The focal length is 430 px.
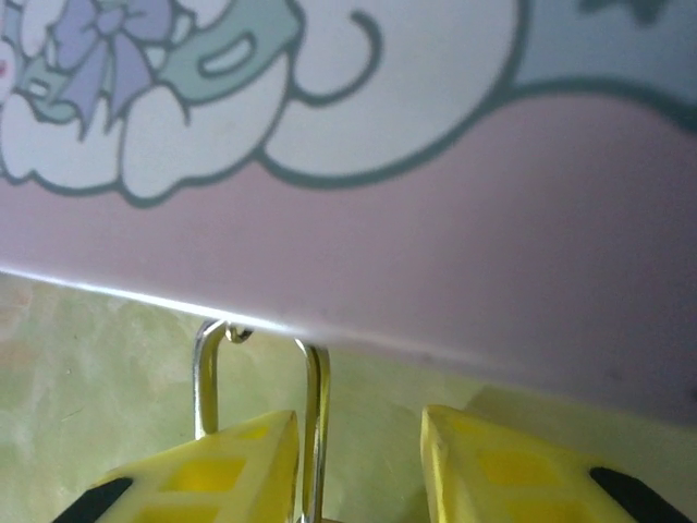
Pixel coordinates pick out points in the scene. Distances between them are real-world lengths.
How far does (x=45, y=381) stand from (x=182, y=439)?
3.13 inches

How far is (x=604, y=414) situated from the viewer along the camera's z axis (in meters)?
0.082

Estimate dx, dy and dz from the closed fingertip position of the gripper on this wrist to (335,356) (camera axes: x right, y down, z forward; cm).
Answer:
(-0.6, -1.2, 1.7)

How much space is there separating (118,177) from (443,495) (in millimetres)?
69

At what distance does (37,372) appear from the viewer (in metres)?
0.171

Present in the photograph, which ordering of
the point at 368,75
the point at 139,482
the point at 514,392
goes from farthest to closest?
the point at 514,392, the point at 139,482, the point at 368,75

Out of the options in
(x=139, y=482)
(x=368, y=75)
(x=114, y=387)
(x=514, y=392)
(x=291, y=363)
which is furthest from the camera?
(x=114, y=387)

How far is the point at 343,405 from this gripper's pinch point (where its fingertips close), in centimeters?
1.5

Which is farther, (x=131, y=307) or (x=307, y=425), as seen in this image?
(x=131, y=307)

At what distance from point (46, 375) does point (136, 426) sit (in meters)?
0.058

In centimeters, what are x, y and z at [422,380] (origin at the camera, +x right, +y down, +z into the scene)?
(1.6, 2.8, 9.9)

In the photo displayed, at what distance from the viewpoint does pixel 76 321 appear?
16.3 centimetres

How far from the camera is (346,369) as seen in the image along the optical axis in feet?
0.355

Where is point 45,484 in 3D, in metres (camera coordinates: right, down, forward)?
(-0.117, 0.085, 0.160)

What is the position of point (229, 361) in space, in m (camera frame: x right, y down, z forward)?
(-0.036, 0.029, 0.126)

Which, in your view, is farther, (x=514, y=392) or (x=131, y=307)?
(x=131, y=307)

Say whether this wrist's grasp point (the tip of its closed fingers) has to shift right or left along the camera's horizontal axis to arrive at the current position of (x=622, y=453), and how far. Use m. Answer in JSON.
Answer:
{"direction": "right", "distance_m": 0.050}

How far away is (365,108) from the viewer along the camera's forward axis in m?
0.033

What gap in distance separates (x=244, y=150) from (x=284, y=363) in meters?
0.089

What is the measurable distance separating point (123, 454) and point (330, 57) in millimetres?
156

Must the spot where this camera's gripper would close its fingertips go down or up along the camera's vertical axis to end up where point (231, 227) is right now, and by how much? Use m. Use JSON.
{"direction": "up", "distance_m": 0.039}

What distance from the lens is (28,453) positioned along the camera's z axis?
0.167 metres

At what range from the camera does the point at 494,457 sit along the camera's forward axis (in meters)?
0.071

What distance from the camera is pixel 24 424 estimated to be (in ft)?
0.561

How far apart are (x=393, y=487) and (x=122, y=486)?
0.199 feet

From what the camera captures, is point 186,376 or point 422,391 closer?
point 422,391

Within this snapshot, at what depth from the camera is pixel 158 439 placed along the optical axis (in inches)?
5.35
